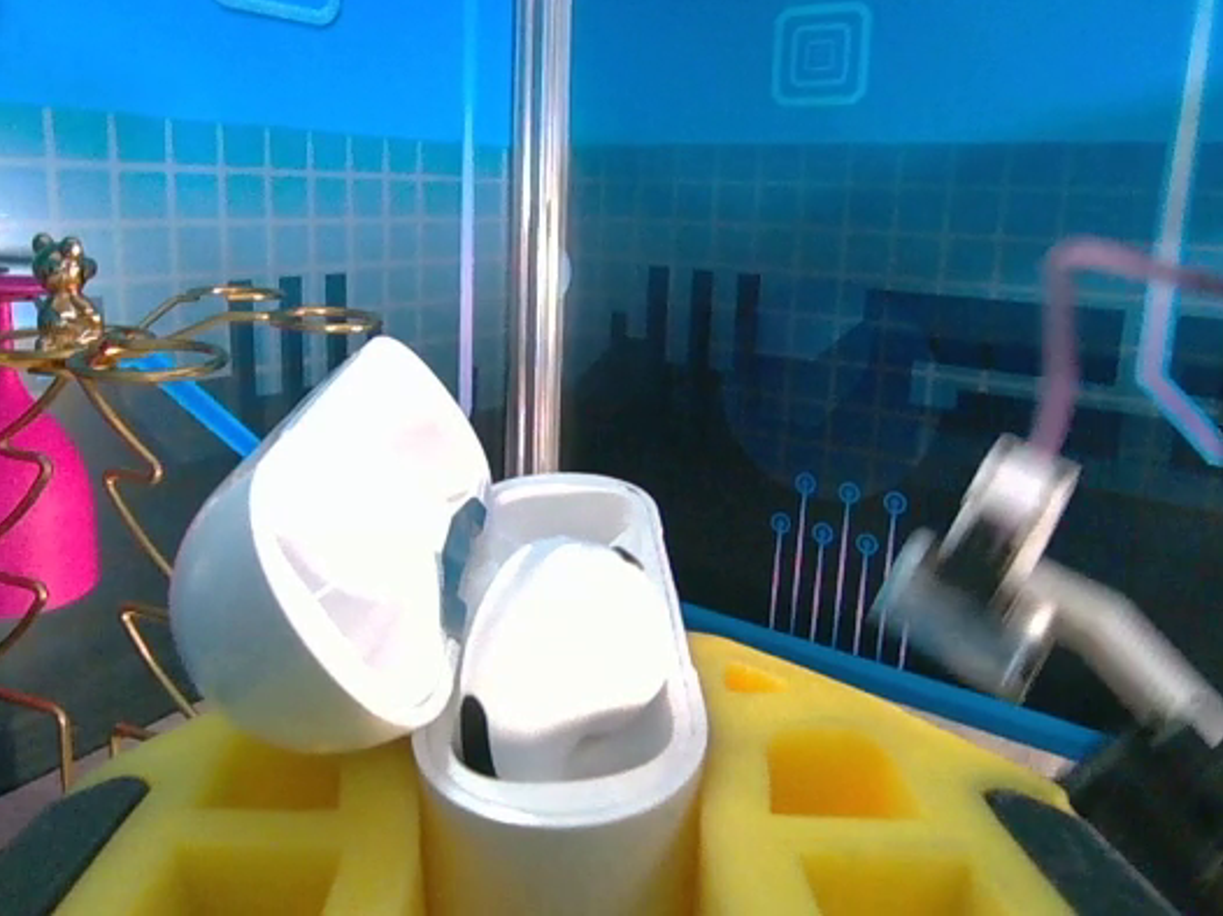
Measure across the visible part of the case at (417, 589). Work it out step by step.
Actual size ≈ 4.0 cm
Edge pixels: (264, 445), (692, 846)
Size in the image = sqrt((692 - 264)^2 + (846 - 445)^2) = 587 px
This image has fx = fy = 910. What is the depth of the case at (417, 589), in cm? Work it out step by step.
Distance = focal length * actual size / size in the image = 910 * 4.0 / 587 = 6.2 cm
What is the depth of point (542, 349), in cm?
86.9
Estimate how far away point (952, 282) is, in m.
0.667
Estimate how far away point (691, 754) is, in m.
0.062
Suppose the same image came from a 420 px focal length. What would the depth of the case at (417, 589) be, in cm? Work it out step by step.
Distance = focal length * actual size / size in the image = 420 * 4.0 / 587 = 2.9 cm
